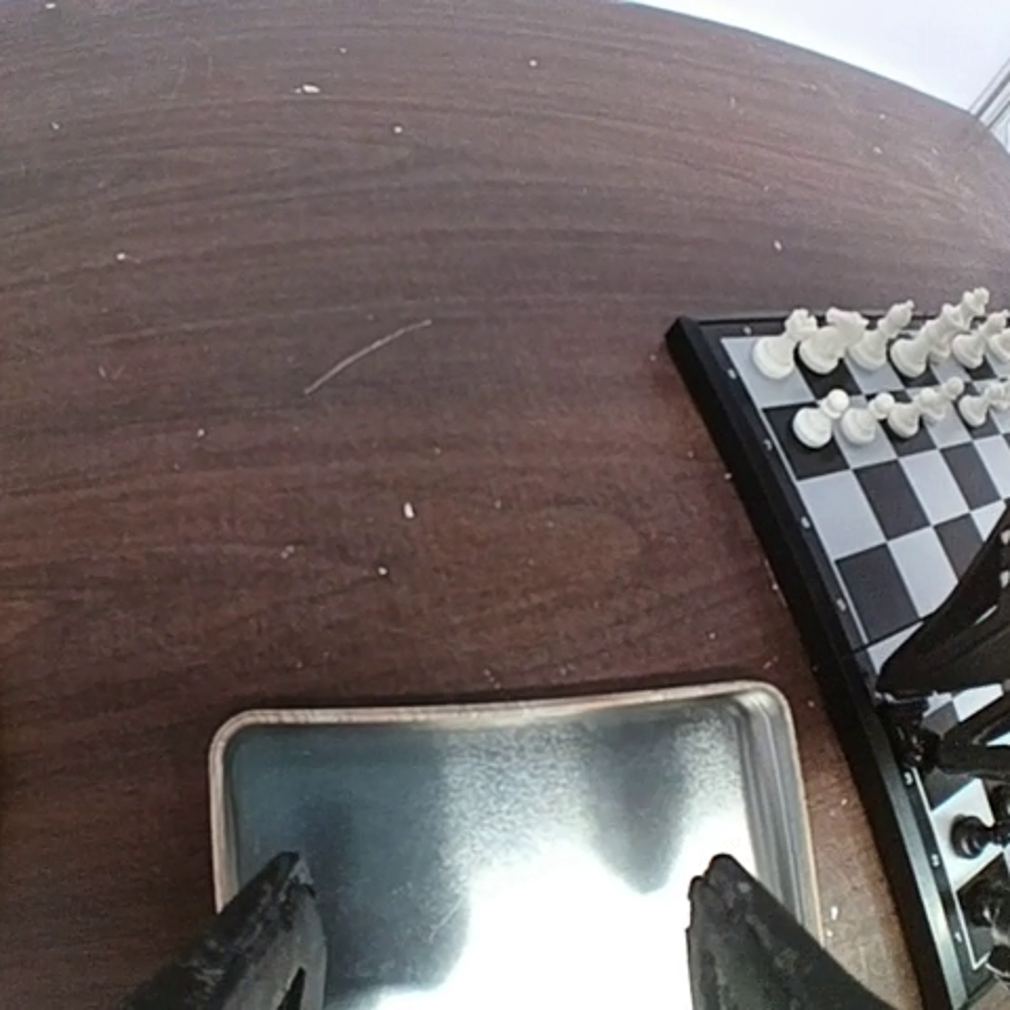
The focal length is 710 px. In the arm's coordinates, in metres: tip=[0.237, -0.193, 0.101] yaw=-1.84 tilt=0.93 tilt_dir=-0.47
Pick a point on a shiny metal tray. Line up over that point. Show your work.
Shiny metal tray: pixel (506, 853)
Going straight down, the gripper lands at: (417, 878)
Error right in the picture: about 0.024 m
Error up in the picture: about 0.008 m
Picture right, in the arm's axes = (cos(yaw), sin(yaw)) = (cos(-1.84), sin(-1.84)) = (-0.266, -0.964)
Picture up, in the arm's axes = (-sin(yaw), cos(yaw)) = (0.964, -0.266)
Move = error right * picture right + error up * picture up = 0.024 * (-0.266, -0.964) + 0.008 * (0.964, -0.266) = (0.001, -0.025) m
Target = tip + move = (0.237, -0.193) + (0.001, -0.025) = (0.238, -0.218) m
Distance to move = sqrt(0.001^2 + (-0.025)^2) = 0.025 m
Lined up already (within 0.02 m)? 0.025 >= 0.02, so no
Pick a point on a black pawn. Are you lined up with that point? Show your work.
Black pawn: pixel (973, 836)
Going straight down, the gripper lands at: (417, 878)
Error right in the picture: about 0.184 m
Error up in the picture: about -0.002 m
Picture right, in the arm's axes = (cos(yaw), sin(yaw)) = (cos(-1.84), sin(-1.84)) = (-0.266, -0.964)
Picture up, in the arm's axes = (-sin(yaw), cos(yaw)) = (0.964, -0.266)
Move = error right * picture right + error up * picture up = 0.184 * (-0.266, -0.964) + (-0.002) * (0.964, -0.266) = (-0.051, -0.177) m
Target = tip + move = (0.237, -0.193) + (-0.051, -0.177) = (0.186, -0.370) m
Distance to move = sqrt((-0.051)^2 + (-0.177)^2) = 0.184 m
Lined up (within 0.02 m)? 0.184 >= 0.02, so no
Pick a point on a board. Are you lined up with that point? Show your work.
Board: pixel (870, 531)
Going straight down, the gripper lands at: (417, 878)
Error right in the picture: about 0.161 m
Error up in the picture: about 0.114 m
Picture right, in the arm's axes = (cos(yaw), sin(yaw)) = (cos(-1.84), sin(-1.84)) = (-0.266, -0.964)
Picture up, in the arm's axes = (-sin(yaw), cos(yaw)) = (0.964, -0.266)
Move = error right * picture right + error up * picture up = 0.161 * (-0.266, -0.964) + 0.114 * (0.964, -0.266) = (0.067, -0.186) m
Target = tip + move = (0.237, -0.193) + (0.067, -0.186) = (0.304, -0.379) m
Distance to move = sqrt(0.067^2 + (-0.186)^2) = 0.198 m
Lined up (within 0.02 m)? 0.198 >= 0.02, so no
